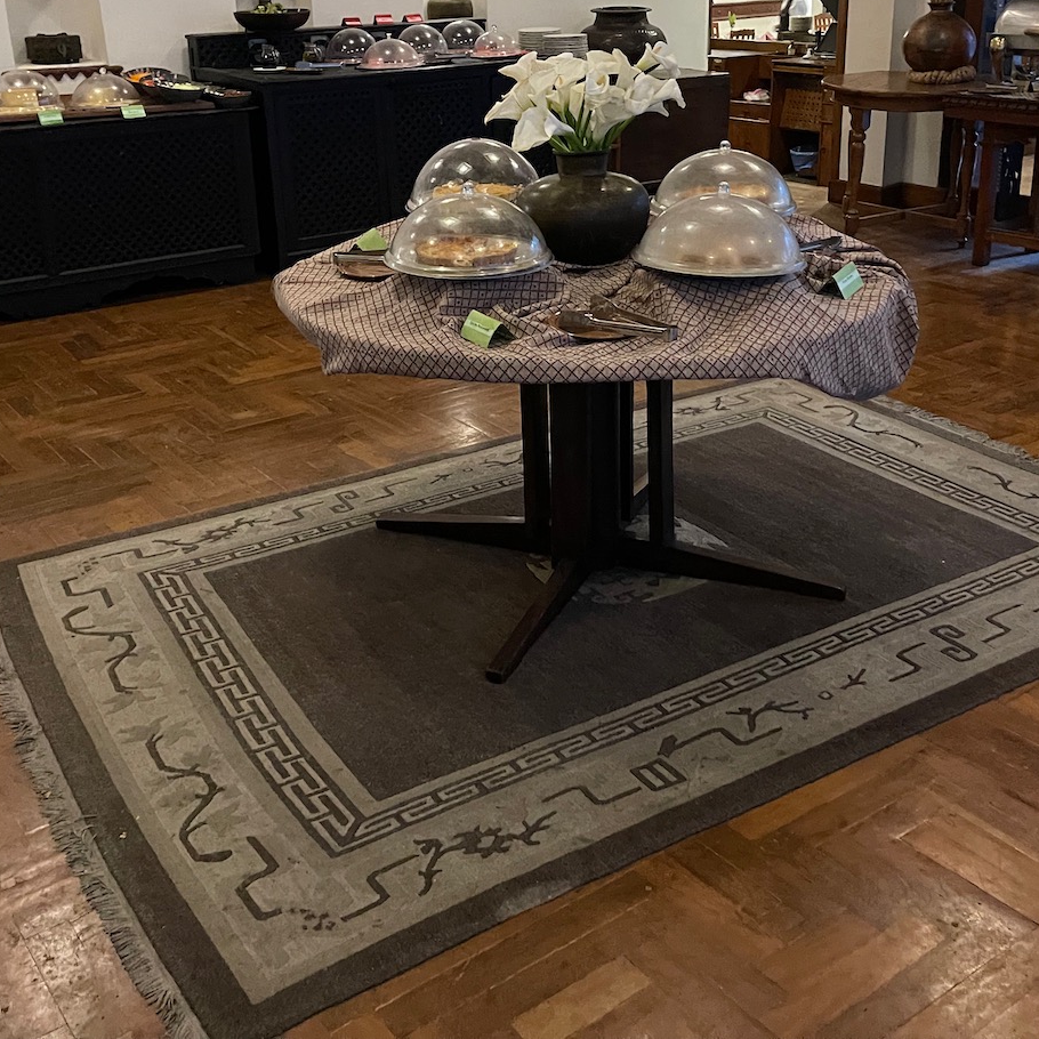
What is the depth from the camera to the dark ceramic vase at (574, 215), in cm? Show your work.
Edge pixels: (557, 153), (642, 236)
Actual span across the line of sight ≈ 24.1 cm
Span in the image = √((642 - 557)² + (236 - 153)²) = 119 px
Focal length ≈ 1270 px
Distance from the camera = focal length · actual span / span in the image = 1270 · 24.1 / 119 = 257.2 cm
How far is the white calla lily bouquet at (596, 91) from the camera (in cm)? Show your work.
Edge pixels: (486, 114), (683, 97)
Actual span across the line of sight ≈ 38.6 cm
Span in the image = √((683 - 486)² + (114 - 97)²) = 198 px
Distance from the camera = focal length · actual span / span in the image = 1270 · 38.6 / 198 = 247.6 cm
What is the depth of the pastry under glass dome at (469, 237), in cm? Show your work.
Edge pixels: (386, 257), (552, 257)
Actual span across the line of sight ≈ 31.6 cm
Span in the image = 552 - 386 = 166 px
Distance from the camera = focal length · actual span / span in the image = 1270 · 31.6 / 166 = 241.8 cm
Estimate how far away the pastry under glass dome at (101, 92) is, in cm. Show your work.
Edge pixels: (70, 100), (140, 94)
Actual span across the line of sight ≈ 28.3 cm
Span in the image = √((140 - 70)² + (100 - 94)²) = 70 px
Distance from the camera = focal length · actual span / span in the image = 1270 · 28.3 / 70 = 513.4 cm
